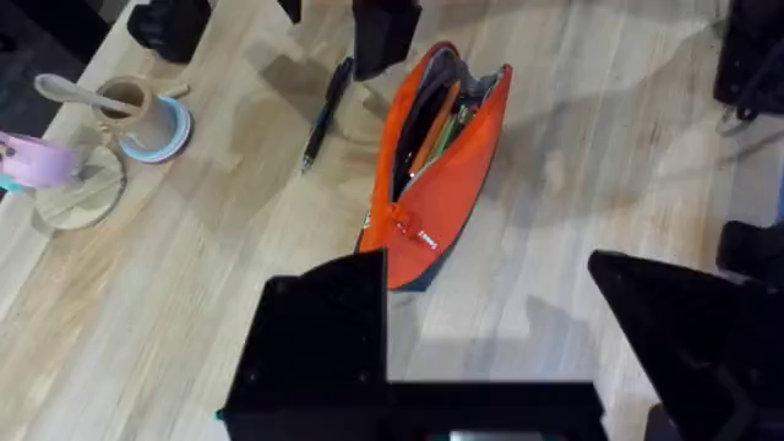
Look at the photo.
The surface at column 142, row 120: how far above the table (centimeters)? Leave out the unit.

5.8

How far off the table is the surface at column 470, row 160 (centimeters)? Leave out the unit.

8.2

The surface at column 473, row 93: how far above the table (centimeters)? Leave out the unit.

3.1

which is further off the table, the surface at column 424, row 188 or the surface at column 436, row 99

surface at column 424, row 188

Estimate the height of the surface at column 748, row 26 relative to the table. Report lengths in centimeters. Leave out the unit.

1.6

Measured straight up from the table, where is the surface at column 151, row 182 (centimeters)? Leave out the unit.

0.0

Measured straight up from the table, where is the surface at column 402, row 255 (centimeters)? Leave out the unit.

6.3

